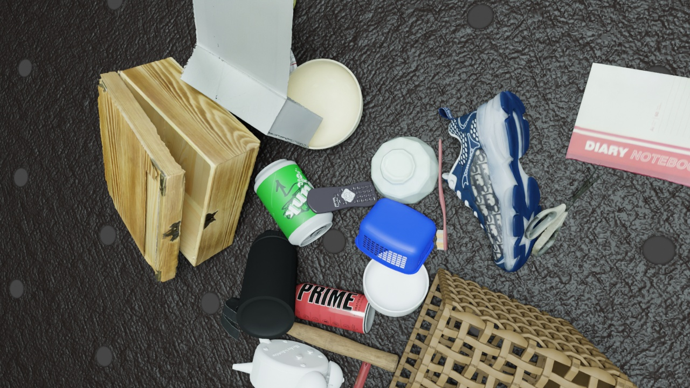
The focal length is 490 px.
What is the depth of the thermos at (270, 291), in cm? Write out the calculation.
Opposite edges: (270, 230), (264, 338)
Actual span parallel to the image plane ≈ 18.0 cm
Span in the image = √((270 - 264)² + (338 - 230)²) = 108 px
Depth = focal length × actual span / span in the image = 490 × 18.0 / 108 = 81.7 cm
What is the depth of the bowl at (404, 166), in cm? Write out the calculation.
Opposite edges: (404, 136), (404, 204)
Actual span parallel to the image plane ≈ 11.1 cm
Span in the image = 204 - 136 = 68 px
Depth = focal length × actual span / span in the image = 490 × 11.1 / 68 = 80.0 cm
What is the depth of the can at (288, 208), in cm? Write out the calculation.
Opposite edges: (267, 165), (319, 237)
Actual span parallel to the image plane ≈ 15.5 cm
Span in the image = √((319 - 267)² + (237 - 165)²) = 89 px
Depth = focal length × actual span / span in the image = 490 × 15.5 / 89 = 85.3 cm
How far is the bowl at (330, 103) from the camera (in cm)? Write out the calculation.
Opposite edges: (325, 58), (325, 149)
Actual span parallel to the image plane ≈ 15.6 cm
Span in the image = 149 - 58 = 91 px
Depth = focal length × actual span / span in the image = 490 × 15.6 / 91 = 84.0 cm
